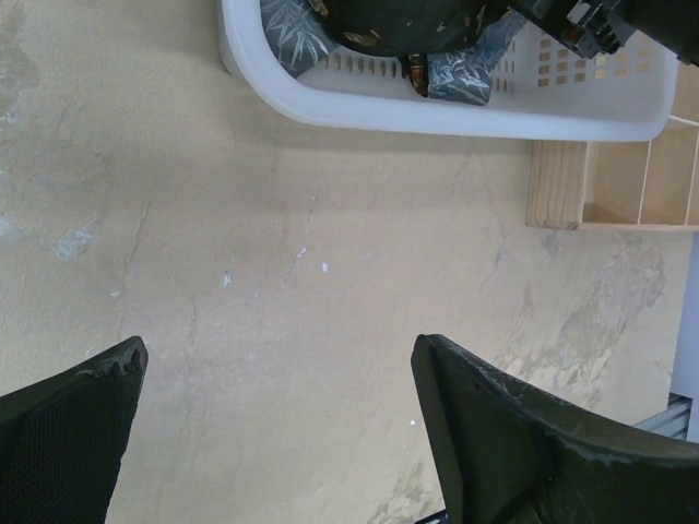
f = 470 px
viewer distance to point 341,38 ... 27.9 cm
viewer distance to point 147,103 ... 23.9 cm
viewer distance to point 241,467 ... 30.2 cm
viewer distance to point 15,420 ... 7.8 cm
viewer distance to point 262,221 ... 28.9 cm
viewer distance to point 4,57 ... 20.0 cm
